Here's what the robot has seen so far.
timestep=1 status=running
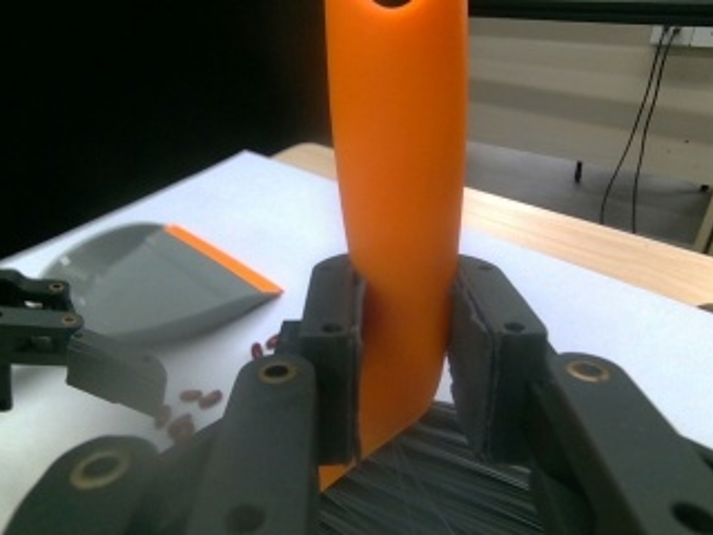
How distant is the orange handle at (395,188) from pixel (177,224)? 0.467 m
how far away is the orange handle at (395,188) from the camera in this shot 0.079 m
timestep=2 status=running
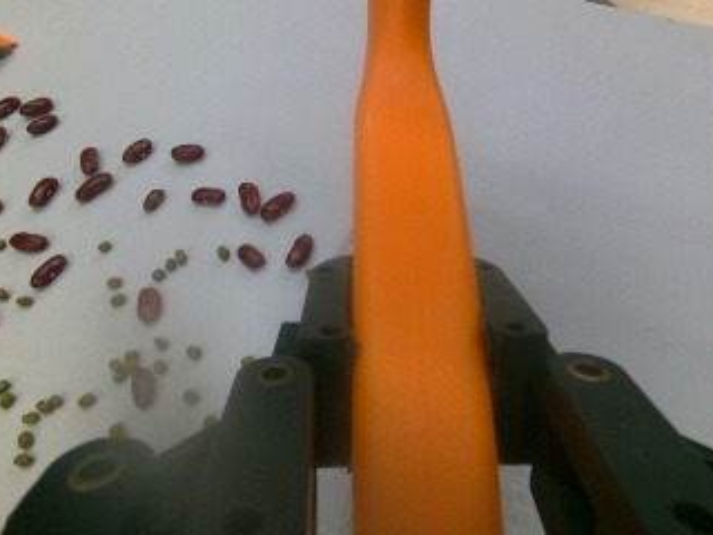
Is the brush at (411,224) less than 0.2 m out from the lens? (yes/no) Yes
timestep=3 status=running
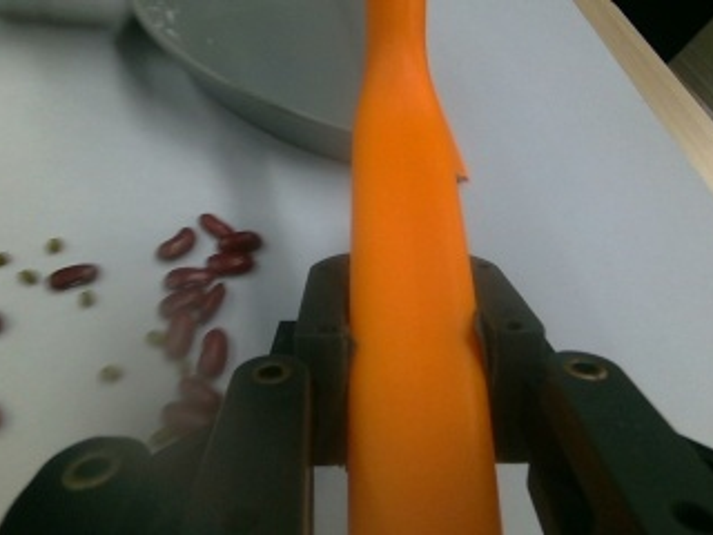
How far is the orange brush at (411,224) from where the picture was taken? 0.088 m
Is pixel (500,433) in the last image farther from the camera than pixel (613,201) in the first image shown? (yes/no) No
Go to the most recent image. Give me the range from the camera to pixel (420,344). 0.078 m
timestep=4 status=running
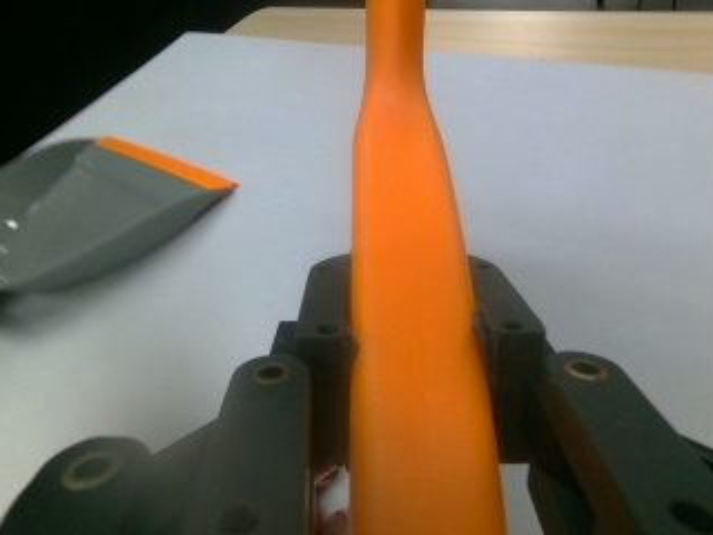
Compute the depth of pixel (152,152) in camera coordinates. 0.364 m
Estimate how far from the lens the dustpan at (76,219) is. 0.335 m
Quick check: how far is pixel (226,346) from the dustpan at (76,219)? 0.187 m
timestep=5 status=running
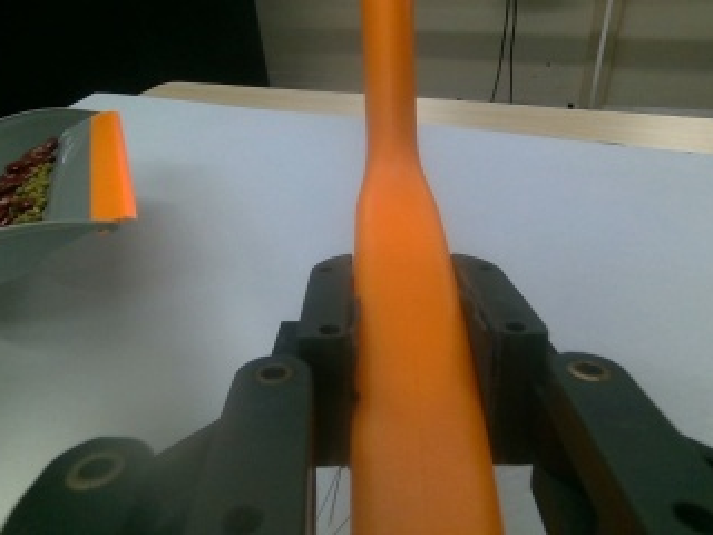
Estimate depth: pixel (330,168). 0.347 m
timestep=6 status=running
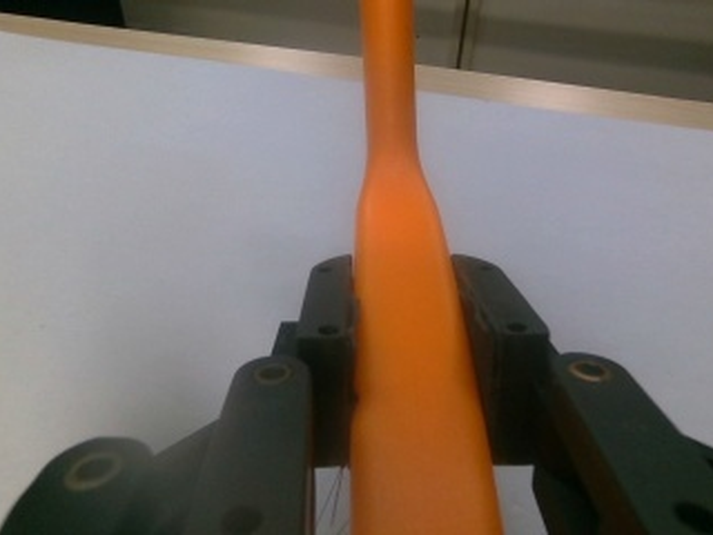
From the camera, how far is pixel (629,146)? 0.283 m
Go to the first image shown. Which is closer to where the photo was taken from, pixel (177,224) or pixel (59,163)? Pixel (177,224)
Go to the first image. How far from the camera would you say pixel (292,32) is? 1.016 m
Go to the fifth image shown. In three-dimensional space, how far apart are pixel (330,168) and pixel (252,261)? 0.107 m
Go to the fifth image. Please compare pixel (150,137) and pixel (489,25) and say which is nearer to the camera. Pixel (150,137)
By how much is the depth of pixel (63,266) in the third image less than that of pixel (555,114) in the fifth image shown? 0.254 m
